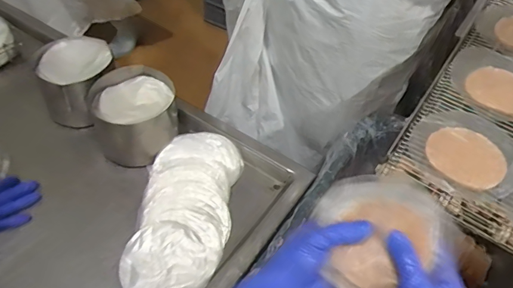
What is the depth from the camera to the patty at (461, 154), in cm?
47.2
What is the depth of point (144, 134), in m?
0.66
